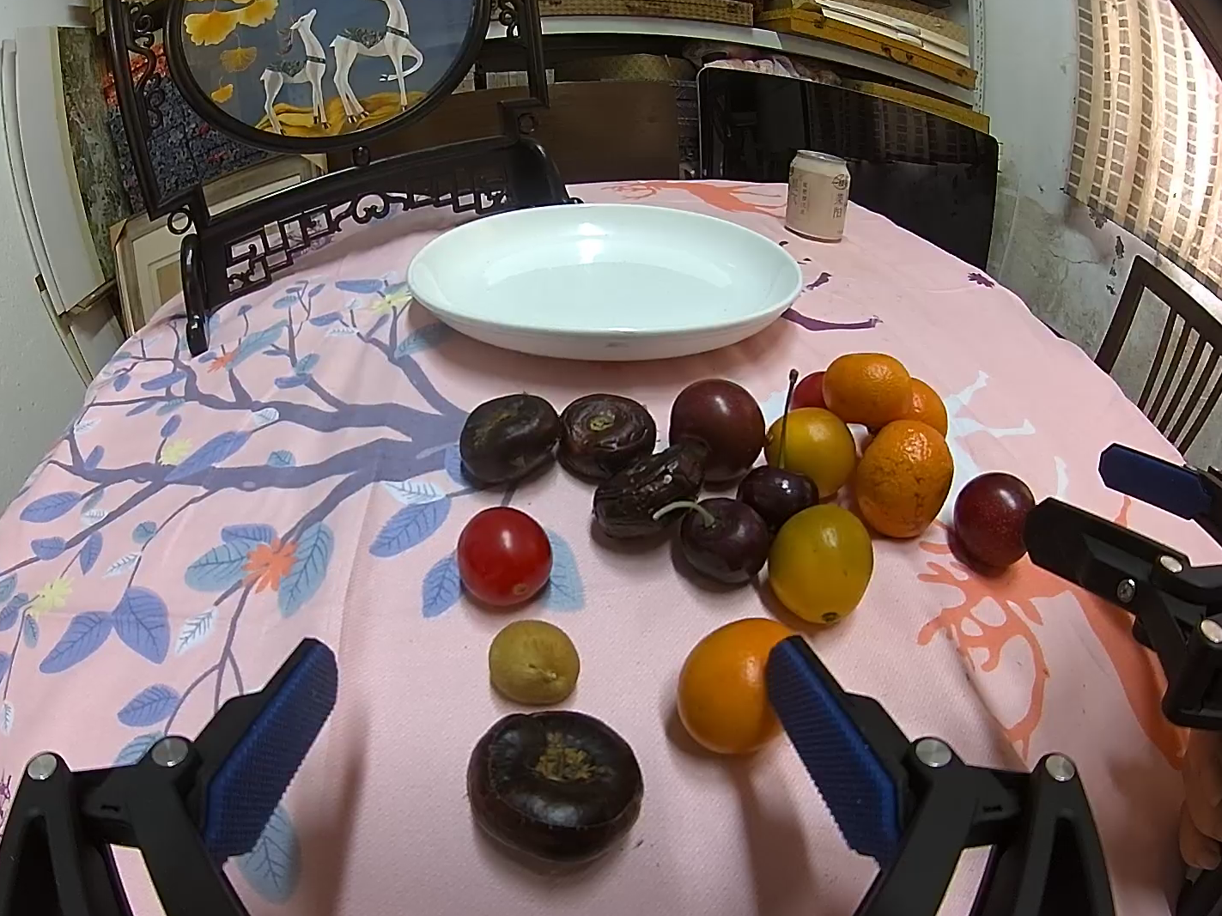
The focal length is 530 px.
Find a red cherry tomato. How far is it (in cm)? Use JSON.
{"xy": [503, 548], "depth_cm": 16.0}
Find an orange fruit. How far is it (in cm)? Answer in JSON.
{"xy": [727, 715], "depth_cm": 11.3}
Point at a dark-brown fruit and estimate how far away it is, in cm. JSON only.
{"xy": [556, 785], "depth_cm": 10.5}
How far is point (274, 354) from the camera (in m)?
0.321
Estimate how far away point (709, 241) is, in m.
0.368
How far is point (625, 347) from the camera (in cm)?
23.5
